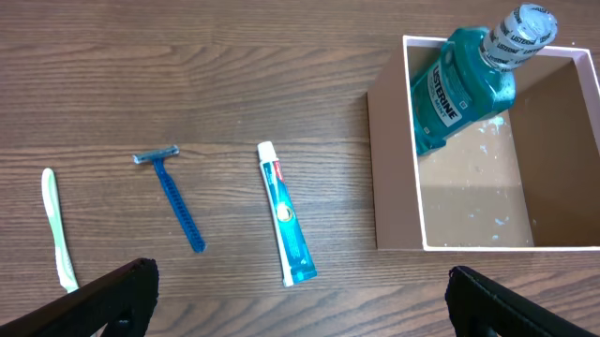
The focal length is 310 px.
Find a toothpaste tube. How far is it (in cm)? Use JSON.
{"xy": [296, 261], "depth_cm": 29.6}
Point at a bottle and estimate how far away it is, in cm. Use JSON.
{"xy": [463, 92], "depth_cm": 24.2}
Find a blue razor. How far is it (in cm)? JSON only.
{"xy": [155, 155], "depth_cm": 30.4}
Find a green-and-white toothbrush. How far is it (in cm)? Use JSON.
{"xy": [49, 181], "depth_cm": 29.5}
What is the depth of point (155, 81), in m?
0.339
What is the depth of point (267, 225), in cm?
31.2
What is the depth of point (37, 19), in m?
0.343
